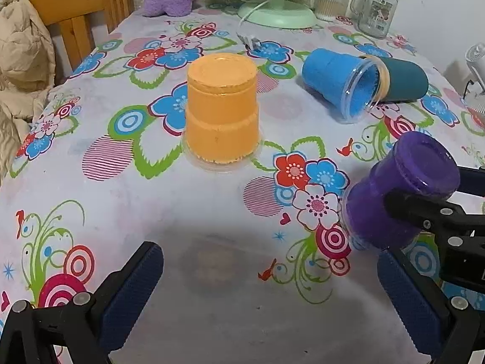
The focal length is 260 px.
To slide the blue cup near (345, 80) horizontally in the image until it touches the purple cup near (418, 165), which way does the blue cup near (345, 80) move, left or right?
right
Which way, right or left, would the purple cup near (418, 165) travel in the picture if someone kicked it straight at the orange cup near (222, 108)?
left
If the purple cup near (418, 165) and the blue cup near (345, 80) were towed in a line straight toward the camera, would the purple cup near (418, 165) be in front?
yes
If the blue cup near (345, 80) were put where the purple cup near (418, 165) is and the purple cup near (418, 165) where the blue cup near (345, 80) is, would the purple cup near (418, 165) be moving away from the camera?
yes
If the image were flipped so that left becomes right, which side of the blue cup near (345, 80) would the orange cup near (222, 108) be on, left or right?
right
Suppose the image is a map with north at the bottom. Is the blue cup near (345, 80) north of the purple cup near (418, 165)?
no
